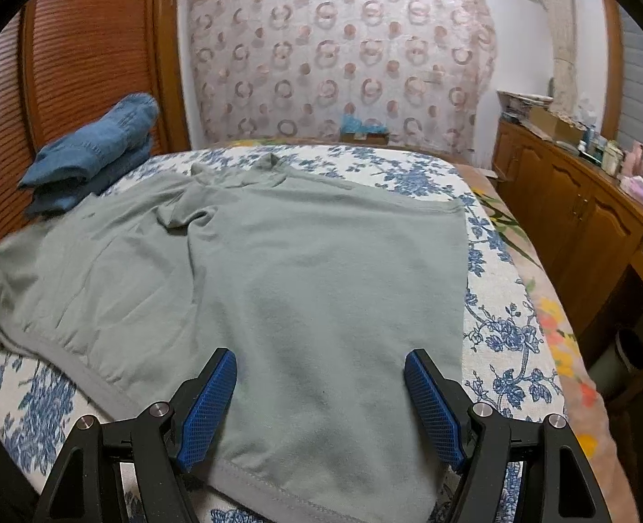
distance from camera to the curtain located at (337,60) = 62 inches
